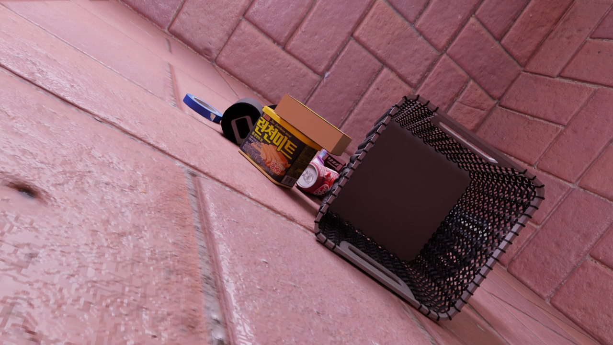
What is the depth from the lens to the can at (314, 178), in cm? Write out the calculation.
Opposite edges: (325, 166), (306, 192)
Physical size across the view ≈ 6.7 cm
Size in the image = sqrt((325 - 306)^2 + (192 - 166)^2) = 32 px
Focal length ≈ 440 px
Distance from the camera = focal length * physical size / size in the image = 440 * 6.7 / 32 = 92.1 cm
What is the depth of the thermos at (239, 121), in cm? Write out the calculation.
Opposite edges: (253, 98), (226, 138)
Physical size across the view ≈ 10.7 cm
Size in the image = sqrt((253 - 226)^2 + (138 - 98)^2) = 48 px
Distance from the camera = focal length * physical size / size in the image = 440 * 10.7 / 48 = 98.1 cm
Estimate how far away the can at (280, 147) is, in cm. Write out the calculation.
Opposite edges: (251, 129), (304, 171)
Physical size across the view ≈ 12.7 cm
Size in the image = sqrt((304 - 251)^2 + (171 - 129)^2) = 68 px
Distance from the camera = focal length * physical size / size in the image = 440 * 12.7 / 68 = 82.2 cm
